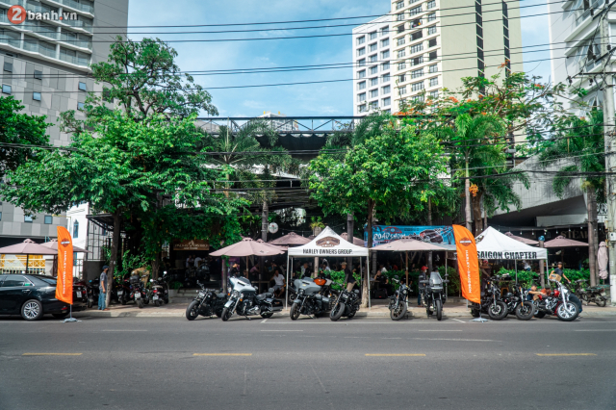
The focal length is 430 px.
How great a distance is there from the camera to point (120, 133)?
52.4 feet

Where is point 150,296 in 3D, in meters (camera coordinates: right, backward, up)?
(-6.17, -17.05, -3.61)

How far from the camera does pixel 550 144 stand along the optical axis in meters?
21.5

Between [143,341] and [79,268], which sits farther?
[79,268]

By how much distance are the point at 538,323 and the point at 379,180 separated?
260 inches

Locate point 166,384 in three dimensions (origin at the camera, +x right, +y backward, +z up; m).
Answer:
(-1.91, -5.88, -2.43)

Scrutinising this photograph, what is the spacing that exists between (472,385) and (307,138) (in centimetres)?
2220

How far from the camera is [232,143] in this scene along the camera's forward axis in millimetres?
22578

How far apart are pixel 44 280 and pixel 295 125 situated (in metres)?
17.2

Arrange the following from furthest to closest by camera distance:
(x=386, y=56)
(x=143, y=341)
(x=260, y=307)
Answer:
1. (x=386, y=56)
2. (x=260, y=307)
3. (x=143, y=341)

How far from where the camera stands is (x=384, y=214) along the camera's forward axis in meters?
20.3

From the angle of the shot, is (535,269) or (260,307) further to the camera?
(535,269)

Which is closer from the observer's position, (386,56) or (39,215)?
(39,215)

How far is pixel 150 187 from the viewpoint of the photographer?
16.2m

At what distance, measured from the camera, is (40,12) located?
48812mm

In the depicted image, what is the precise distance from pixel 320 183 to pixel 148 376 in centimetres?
1106

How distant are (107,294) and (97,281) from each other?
2871 millimetres

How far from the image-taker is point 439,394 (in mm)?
5484

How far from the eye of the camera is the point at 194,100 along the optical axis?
2316 centimetres

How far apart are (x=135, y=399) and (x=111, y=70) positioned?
2011cm

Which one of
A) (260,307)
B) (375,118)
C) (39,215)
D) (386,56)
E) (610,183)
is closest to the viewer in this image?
(260,307)

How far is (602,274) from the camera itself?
18750 millimetres

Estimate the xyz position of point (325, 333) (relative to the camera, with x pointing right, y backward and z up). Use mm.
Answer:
(433, -10562, -3123)
